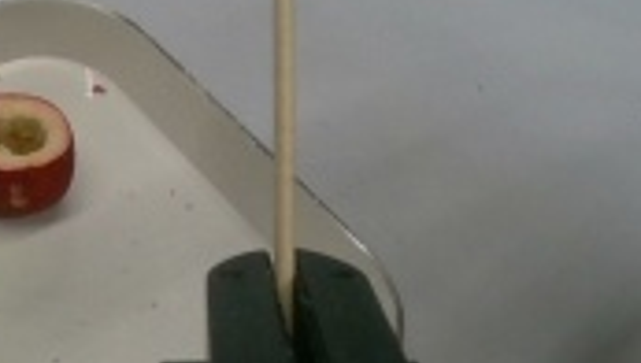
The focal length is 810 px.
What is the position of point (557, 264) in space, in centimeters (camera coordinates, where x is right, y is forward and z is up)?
(7.2, 26.2, -2.7)

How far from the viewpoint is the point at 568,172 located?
30.1cm

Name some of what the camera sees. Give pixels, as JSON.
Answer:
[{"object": "skewer", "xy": [283, 53]}]

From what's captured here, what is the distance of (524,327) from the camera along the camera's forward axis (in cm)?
23.7

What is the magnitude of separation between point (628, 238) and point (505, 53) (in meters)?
0.098

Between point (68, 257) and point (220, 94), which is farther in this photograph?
point (220, 94)

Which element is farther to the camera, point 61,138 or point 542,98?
point 542,98

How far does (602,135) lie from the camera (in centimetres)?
32.6

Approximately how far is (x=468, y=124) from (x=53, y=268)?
0.167 m

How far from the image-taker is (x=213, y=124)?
226mm

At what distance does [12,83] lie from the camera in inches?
8.92

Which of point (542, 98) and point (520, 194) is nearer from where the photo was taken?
point (520, 194)

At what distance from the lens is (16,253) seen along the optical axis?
18.5 cm

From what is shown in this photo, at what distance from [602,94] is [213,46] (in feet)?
0.538

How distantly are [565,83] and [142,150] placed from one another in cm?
19.0

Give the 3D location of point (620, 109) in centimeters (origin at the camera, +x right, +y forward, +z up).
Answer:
(11.6, 34.4, 2.7)

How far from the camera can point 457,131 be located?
0.967ft

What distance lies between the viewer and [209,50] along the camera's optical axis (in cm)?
27.8
